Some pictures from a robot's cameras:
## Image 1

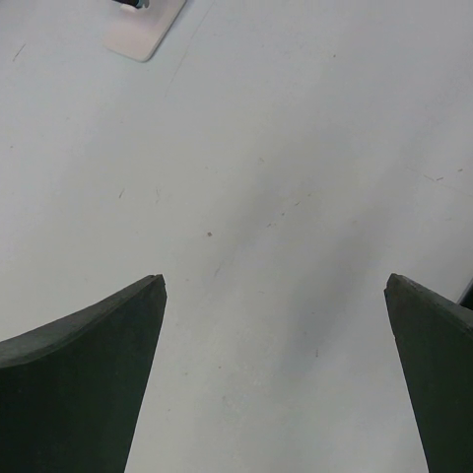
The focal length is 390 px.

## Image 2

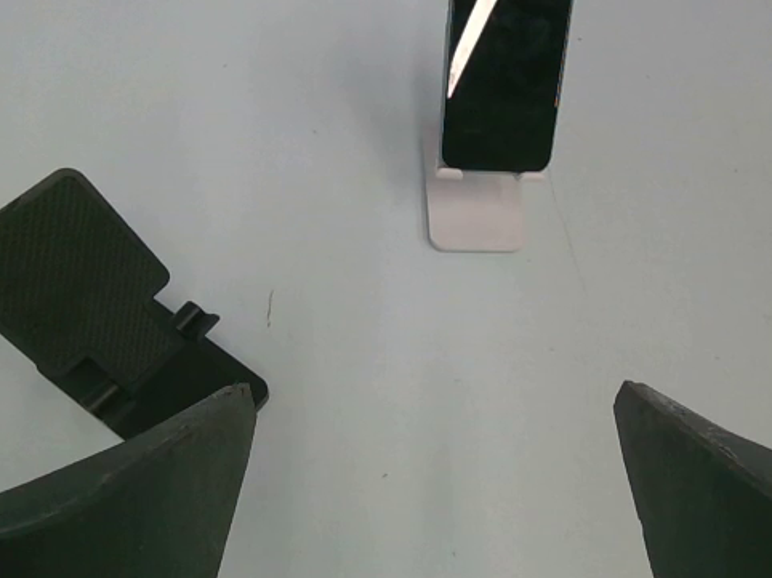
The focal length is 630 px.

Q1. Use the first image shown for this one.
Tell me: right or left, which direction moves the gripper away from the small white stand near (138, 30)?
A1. Right

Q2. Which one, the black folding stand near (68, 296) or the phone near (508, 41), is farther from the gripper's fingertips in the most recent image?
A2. The phone

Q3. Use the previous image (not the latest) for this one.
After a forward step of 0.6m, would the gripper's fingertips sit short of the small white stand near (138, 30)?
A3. No

